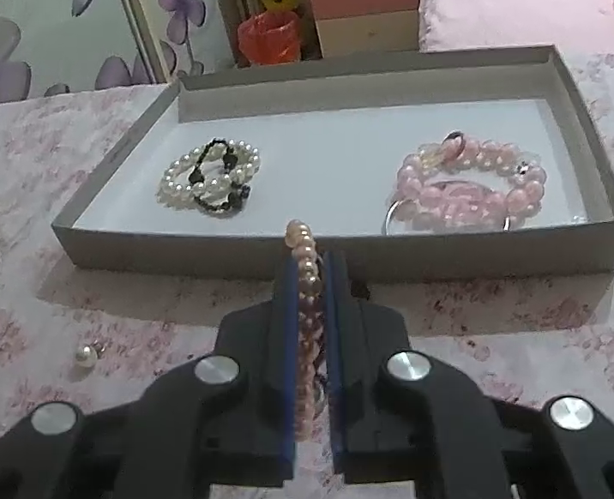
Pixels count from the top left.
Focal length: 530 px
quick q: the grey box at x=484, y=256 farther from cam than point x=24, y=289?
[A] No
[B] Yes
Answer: [A]
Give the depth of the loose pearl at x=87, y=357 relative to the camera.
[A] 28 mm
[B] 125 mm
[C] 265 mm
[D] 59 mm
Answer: [C]
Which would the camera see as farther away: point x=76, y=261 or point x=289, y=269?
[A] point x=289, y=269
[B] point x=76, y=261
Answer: [B]
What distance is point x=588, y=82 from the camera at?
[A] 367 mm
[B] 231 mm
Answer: [A]
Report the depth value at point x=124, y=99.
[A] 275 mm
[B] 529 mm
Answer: [B]
